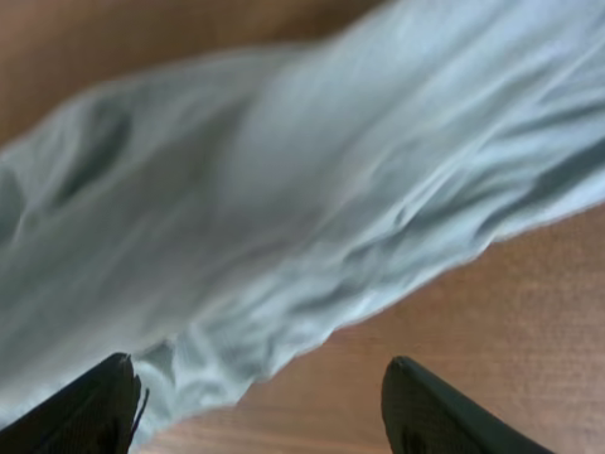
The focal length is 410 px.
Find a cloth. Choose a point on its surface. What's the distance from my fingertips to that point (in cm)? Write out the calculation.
Where the fingertips would meet: pixel (257, 375), depth ≈ 9.5 cm
Cloth: pixel (275, 216), depth ≈ 18.1 cm
Ahead = object depth - fingertip depth = 18.1 - 9.5 = 8.6 cm
Right of the fingertips ≈ 0.8 cm
Down from the fingertips ≈ -3.9 cm
Total distance = sqrt(ahead^2 + right^2 + down^2) = sqrt(8.6^2 + 0.8^2 + (-3.9)^2) = 9.5 cm
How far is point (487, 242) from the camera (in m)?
0.15
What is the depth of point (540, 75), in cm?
14.4
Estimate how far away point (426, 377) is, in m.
0.08
